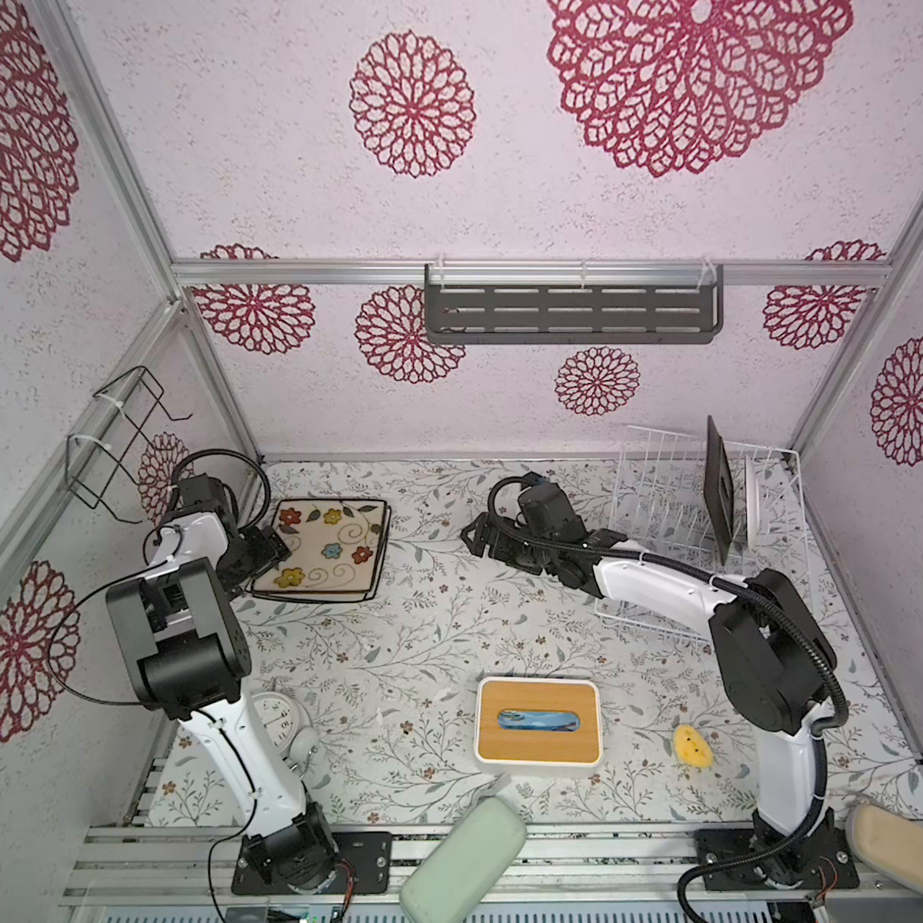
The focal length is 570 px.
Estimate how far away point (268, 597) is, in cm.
98.7
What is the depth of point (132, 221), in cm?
85.3
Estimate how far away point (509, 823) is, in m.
0.754
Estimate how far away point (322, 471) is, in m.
1.211
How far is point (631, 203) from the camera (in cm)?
87.8
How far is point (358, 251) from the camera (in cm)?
92.9
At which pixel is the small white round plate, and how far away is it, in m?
(753, 498), 0.989 m
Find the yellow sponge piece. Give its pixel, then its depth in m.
(690, 746), 0.833 m
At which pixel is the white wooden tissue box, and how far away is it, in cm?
(520, 722), 85.4 cm
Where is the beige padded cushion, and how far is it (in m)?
(895, 847), 0.748 m
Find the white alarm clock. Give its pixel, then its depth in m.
(286, 722), 0.837 m
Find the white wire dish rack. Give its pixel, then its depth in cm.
(734, 511), 107.2 cm
